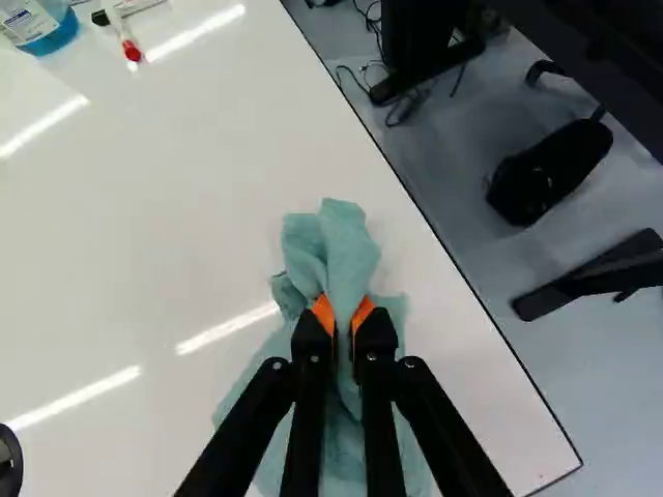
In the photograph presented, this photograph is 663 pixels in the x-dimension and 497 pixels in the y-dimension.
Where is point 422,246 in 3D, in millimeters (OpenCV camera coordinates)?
(72, -10, 224)

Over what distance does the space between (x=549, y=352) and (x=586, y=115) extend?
1.029m

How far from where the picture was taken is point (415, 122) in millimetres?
1144

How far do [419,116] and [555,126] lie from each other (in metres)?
0.581

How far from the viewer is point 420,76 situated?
46.01 inches

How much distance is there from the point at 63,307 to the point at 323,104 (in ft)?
1.144

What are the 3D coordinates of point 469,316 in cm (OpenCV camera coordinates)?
(10.6, 4.8, 20.5)

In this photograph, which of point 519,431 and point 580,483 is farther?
point 580,483

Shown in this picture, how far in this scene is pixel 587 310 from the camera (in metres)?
0.881

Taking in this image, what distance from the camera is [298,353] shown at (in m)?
0.129

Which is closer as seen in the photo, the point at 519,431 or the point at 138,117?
the point at 519,431

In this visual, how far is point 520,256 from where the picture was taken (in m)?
0.950

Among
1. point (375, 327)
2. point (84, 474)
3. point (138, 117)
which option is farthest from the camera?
point (138, 117)

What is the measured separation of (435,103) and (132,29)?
3.832 ft

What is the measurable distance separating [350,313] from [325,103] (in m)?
0.244

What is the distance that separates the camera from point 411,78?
116.4cm

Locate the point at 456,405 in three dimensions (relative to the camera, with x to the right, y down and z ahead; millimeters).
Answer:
(88, 113, 190)

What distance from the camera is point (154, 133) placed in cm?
29.2

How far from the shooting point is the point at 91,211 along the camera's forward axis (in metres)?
0.274

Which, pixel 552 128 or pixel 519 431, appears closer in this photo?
pixel 519 431

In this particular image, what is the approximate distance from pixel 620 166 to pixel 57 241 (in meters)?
1.666

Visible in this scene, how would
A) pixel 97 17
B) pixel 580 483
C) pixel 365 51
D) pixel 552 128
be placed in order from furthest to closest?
pixel 365 51 > pixel 552 128 > pixel 580 483 > pixel 97 17

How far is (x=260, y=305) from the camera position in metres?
0.226
